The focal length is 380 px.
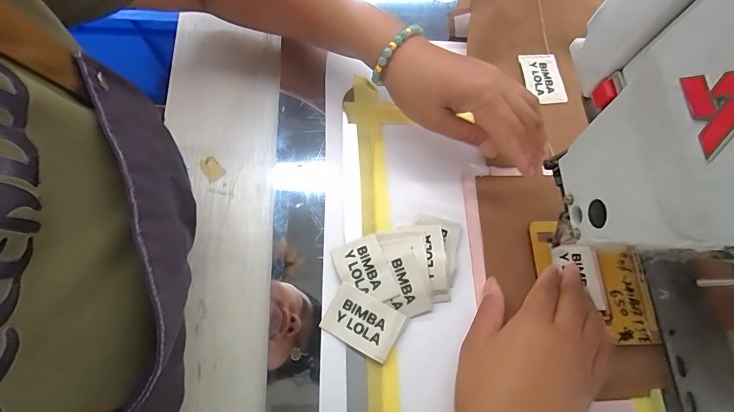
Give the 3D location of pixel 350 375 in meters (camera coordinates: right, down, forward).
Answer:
(-0.013, 0.132, 0.294)

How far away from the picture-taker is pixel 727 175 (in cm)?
14.7

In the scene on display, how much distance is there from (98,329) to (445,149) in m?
0.30

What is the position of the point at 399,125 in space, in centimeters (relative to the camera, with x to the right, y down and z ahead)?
(3.1, -7.8, 36.9)

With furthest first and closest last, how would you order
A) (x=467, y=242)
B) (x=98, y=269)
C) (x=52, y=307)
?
1. (x=467, y=242)
2. (x=98, y=269)
3. (x=52, y=307)

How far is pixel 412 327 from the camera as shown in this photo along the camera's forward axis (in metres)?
0.31

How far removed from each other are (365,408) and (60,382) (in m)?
0.19

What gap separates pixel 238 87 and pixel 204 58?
0.172 feet

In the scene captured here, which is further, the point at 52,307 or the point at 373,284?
the point at 373,284

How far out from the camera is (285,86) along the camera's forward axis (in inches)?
15.69

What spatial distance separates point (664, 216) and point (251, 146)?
32.5 cm

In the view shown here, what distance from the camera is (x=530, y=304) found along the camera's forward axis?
270mm

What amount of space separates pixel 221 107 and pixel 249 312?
0.695 feet

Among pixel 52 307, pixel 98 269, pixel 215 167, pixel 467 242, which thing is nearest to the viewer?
pixel 52 307

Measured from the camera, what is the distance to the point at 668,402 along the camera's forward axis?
0.30m

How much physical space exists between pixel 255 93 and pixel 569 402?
1.254 feet

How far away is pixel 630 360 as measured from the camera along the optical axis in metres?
0.31

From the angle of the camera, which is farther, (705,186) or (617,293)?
(617,293)

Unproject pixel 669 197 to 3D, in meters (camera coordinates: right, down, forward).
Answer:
(0.140, -0.004, 0.174)

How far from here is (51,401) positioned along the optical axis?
17.5 cm

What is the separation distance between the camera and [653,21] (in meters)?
0.19

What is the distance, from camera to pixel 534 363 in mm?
244

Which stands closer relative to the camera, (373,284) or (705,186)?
(705,186)
